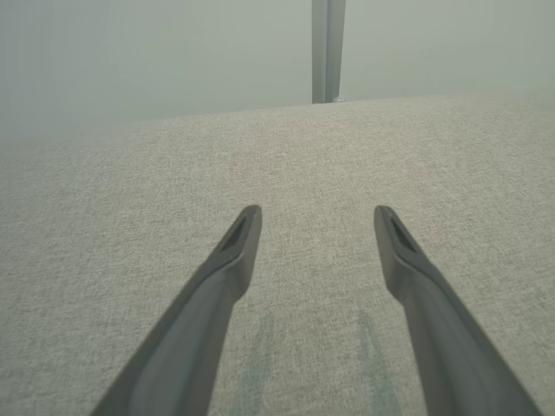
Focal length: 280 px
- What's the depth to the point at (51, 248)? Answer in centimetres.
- 18.1 centimetres
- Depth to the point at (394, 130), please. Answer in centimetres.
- 25.9 centimetres
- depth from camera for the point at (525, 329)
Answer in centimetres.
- 12.3 centimetres
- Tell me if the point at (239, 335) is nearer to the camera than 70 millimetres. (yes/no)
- no
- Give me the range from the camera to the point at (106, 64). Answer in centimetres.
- 50.6 centimetres
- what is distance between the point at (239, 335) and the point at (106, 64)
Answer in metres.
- 0.557 metres
